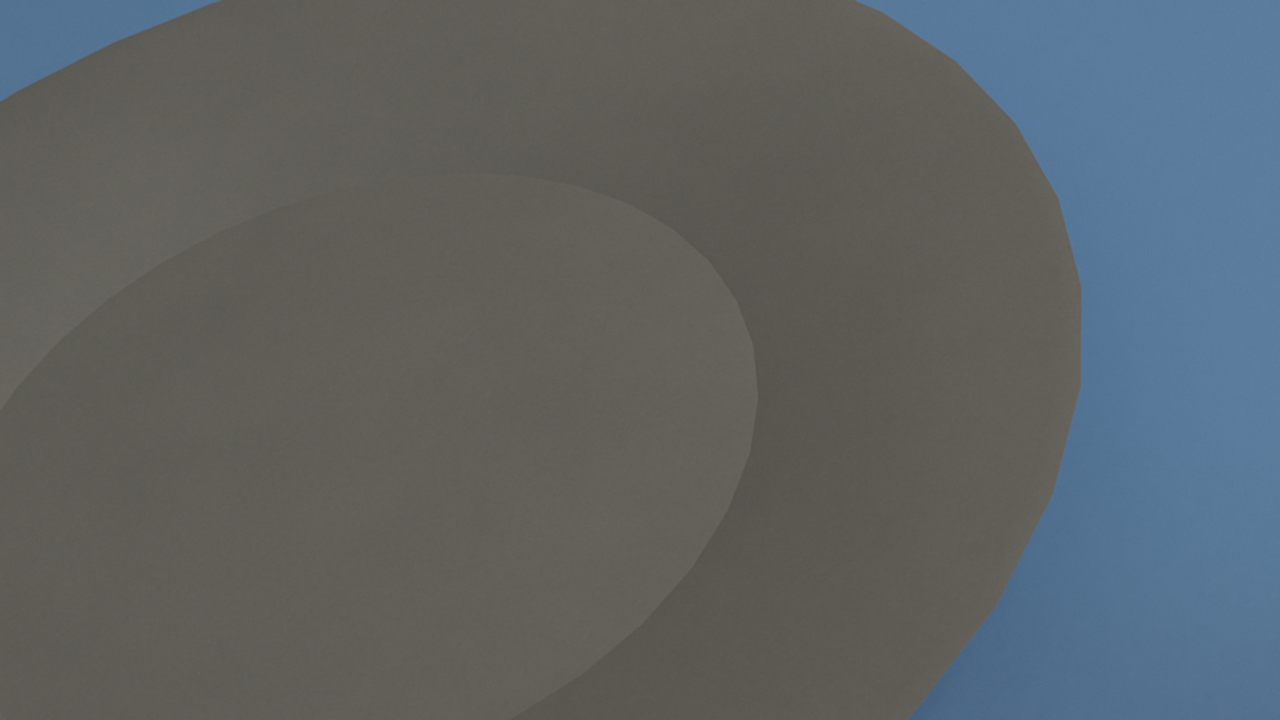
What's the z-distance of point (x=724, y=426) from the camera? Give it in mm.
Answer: 301
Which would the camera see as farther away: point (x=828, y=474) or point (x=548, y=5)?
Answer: point (x=548, y=5)
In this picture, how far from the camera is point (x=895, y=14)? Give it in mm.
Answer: 367
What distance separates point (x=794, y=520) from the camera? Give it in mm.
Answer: 279
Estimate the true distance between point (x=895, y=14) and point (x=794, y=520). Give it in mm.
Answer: 119
